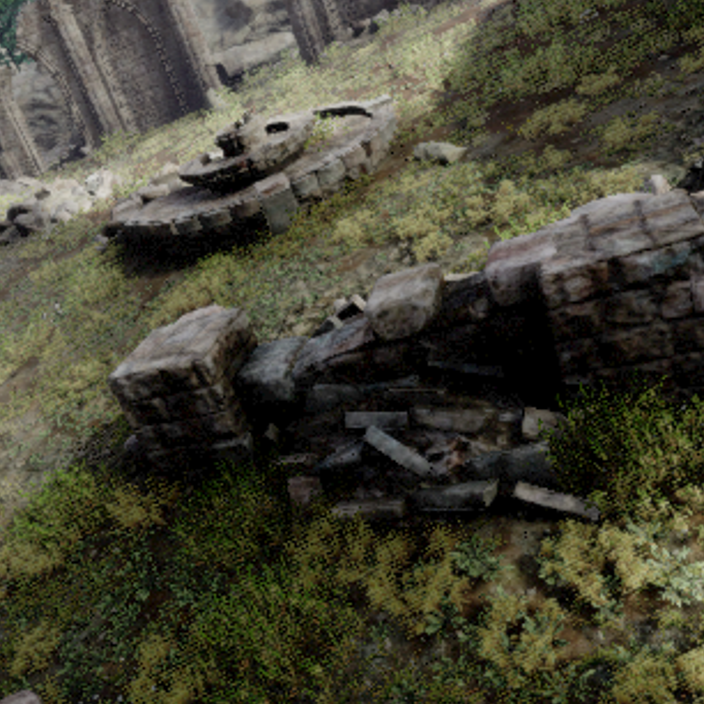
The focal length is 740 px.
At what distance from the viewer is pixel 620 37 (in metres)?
15.2

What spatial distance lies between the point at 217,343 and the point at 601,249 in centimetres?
387

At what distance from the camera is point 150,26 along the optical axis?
84.9 ft

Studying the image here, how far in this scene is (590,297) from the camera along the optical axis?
6599mm

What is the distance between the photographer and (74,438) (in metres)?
10.4

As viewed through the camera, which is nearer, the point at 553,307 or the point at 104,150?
the point at 553,307

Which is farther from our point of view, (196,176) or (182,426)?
(196,176)

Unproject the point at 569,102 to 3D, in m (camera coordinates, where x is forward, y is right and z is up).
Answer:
(13.20, 3.52, 4.08)

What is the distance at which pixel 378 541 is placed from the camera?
21.4 feet

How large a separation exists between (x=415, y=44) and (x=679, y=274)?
15082 millimetres

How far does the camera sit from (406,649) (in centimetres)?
571

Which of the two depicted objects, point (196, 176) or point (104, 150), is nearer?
point (196, 176)

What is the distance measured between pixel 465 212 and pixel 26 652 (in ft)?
26.9

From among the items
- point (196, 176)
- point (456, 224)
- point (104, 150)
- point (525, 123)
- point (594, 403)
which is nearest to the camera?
point (594, 403)

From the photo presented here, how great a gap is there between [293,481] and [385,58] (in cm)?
1690

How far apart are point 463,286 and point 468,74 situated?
1097cm

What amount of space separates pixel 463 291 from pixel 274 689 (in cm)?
413

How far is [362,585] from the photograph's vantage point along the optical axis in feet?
20.3

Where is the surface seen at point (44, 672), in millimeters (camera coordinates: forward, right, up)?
(6709, -3033, -3173)

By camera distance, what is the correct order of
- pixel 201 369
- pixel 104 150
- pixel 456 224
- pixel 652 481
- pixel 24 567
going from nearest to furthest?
pixel 652 481, pixel 201 369, pixel 24 567, pixel 456 224, pixel 104 150

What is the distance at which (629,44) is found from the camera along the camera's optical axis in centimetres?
1451

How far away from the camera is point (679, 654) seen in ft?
16.7

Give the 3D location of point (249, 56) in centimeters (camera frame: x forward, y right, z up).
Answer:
(3807, -538, 1466)
